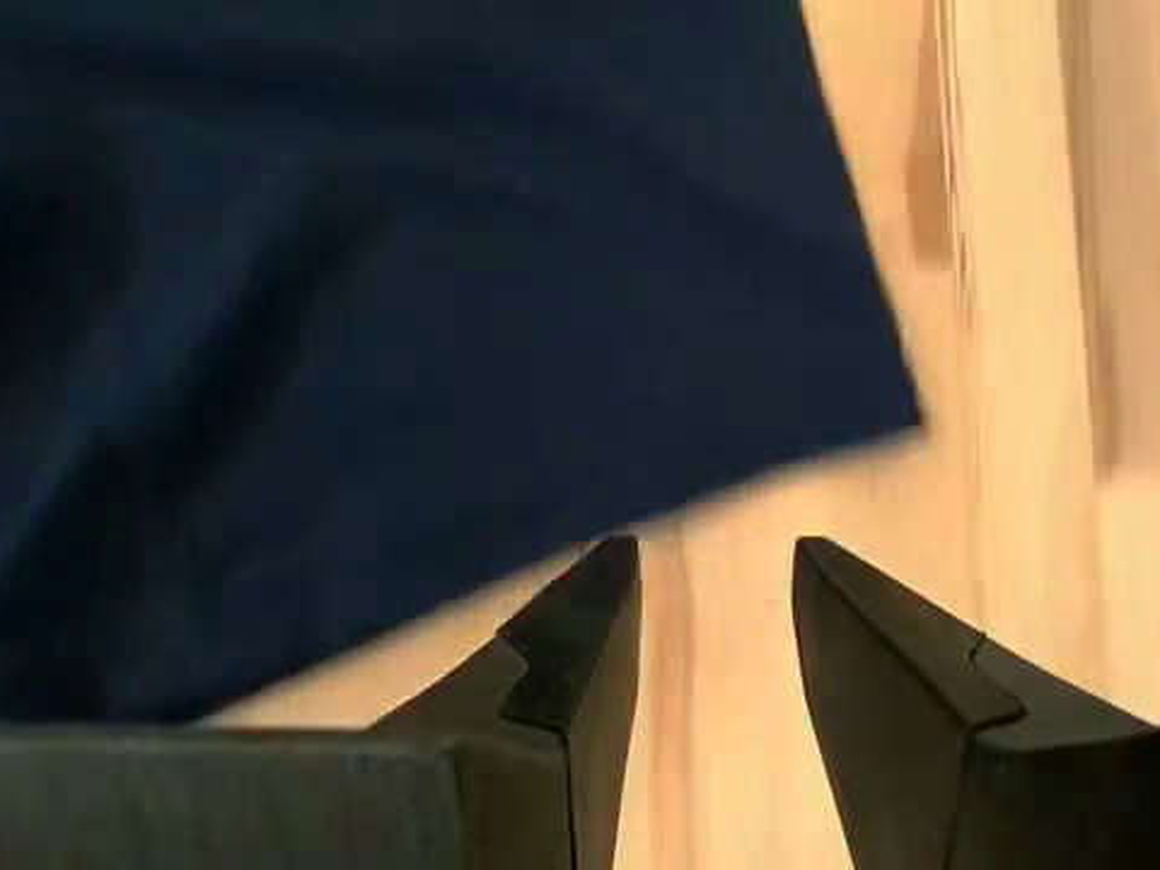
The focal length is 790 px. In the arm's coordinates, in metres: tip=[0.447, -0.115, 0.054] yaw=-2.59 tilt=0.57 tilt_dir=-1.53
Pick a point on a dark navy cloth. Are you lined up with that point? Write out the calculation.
Dark navy cloth: at (375, 281)
Spot straight below the gripper: (615, 570)
Error right in the image ≈ -0.051 m
Error up in the image ≈ 0.058 m
Image right, in the arm's axes = (cos(yaw), sin(yaw)) = (cos(-2.59), sin(-2.59)) = (-0.852, -0.524)
Image up, in the arm's axes = (-sin(yaw), cos(yaw)) = (0.524, -0.852)
Move = error right × image right + error up × image up = -0.051 × (-0.852, -0.524) + 0.058 × (0.524, -0.852) = (0.074, -0.023) m
Goal = tip + move = (0.447, -0.115) + (0.074, -0.023) = (0.521, -0.138) m
Distance to move = √(0.074² + (-0.023)²) = 0.077 m
Lined up (within 0.02 m)? 0.077 ≥ 0.02, so no
